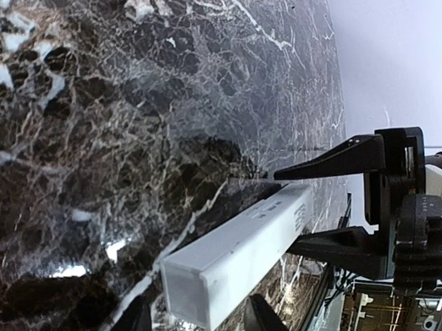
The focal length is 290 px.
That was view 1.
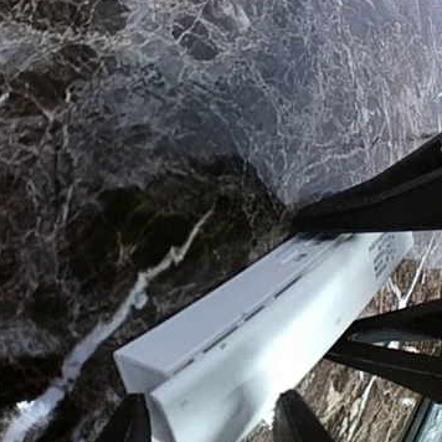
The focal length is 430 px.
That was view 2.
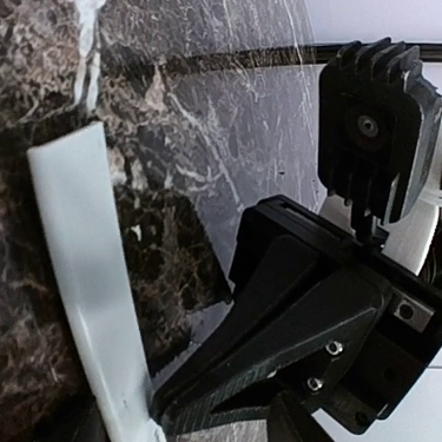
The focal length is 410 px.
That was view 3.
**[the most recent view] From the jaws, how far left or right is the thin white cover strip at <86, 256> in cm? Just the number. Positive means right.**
-2

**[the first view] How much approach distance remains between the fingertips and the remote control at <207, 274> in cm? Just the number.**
1

